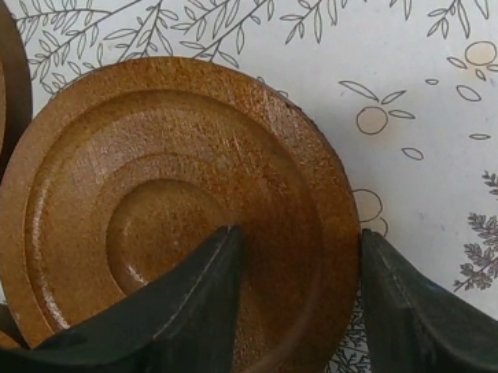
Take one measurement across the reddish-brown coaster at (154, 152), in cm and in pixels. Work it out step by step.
Real size ~ 10.7 cm
Edge pixels: (12, 156), (353, 301)
Size in pixels = sqrt((353 - 12)**2 + (301 - 156)**2) = 371 px
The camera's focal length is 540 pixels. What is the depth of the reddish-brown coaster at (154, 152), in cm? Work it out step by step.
Distance from the camera = focal length * real size / size in pixels = 540 * 10.7 / 371 = 15.6 cm
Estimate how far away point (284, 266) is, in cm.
15.0
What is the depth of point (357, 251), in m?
0.146
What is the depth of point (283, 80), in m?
0.153
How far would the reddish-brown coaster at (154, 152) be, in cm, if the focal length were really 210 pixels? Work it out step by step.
Distance from the camera = focal length * real size / size in pixels = 210 * 10.7 / 371 = 6.1 cm
